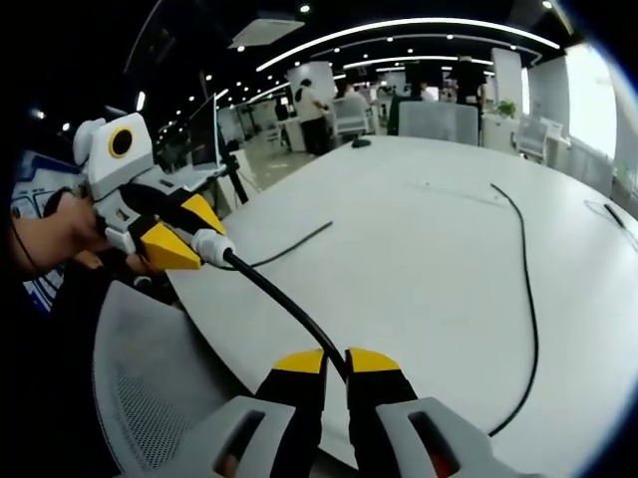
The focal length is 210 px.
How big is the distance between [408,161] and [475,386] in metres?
0.72

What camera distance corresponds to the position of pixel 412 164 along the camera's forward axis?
65.3 centimetres

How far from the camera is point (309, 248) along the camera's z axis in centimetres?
41.1

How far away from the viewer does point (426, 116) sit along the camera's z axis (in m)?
0.89

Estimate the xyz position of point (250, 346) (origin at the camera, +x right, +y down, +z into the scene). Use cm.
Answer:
(-11.2, 14.2, 26.6)

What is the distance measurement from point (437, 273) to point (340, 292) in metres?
0.15

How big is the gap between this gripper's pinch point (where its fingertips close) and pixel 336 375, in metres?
0.13

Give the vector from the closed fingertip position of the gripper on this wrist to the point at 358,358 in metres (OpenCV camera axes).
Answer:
(0.010, -0.009, -0.035)

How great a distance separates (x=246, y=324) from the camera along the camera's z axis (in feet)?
0.98

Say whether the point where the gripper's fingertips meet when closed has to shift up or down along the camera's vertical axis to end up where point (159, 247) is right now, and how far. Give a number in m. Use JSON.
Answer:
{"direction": "up", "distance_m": 0.062}

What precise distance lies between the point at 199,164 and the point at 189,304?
0.58m

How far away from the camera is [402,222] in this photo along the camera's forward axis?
16.35 inches

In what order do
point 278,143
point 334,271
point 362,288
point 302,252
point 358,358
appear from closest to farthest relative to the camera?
1. point 358,358
2. point 362,288
3. point 334,271
4. point 302,252
5. point 278,143

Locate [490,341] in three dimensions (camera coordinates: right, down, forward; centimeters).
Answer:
(20.8, 12.0, 19.1)

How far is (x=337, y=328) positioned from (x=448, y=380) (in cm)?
16.0

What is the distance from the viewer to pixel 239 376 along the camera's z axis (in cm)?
23.0

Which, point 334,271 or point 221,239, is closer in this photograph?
point 221,239

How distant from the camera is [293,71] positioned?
4.00 m

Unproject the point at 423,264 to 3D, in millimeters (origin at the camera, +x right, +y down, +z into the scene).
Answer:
(154, 27, 320)

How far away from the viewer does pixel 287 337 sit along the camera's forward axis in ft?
0.89

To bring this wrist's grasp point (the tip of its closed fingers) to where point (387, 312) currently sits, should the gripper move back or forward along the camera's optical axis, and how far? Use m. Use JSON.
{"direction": "forward", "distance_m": 0.145}

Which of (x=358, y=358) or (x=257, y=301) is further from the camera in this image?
(x=257, y=301)

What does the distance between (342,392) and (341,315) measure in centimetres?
11.1

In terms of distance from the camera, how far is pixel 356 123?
8.406ft

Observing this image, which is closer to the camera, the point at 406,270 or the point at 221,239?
the point at 221,239

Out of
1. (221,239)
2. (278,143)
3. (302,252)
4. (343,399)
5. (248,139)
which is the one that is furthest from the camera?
(248,139)

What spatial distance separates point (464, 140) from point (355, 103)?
6.990 ft
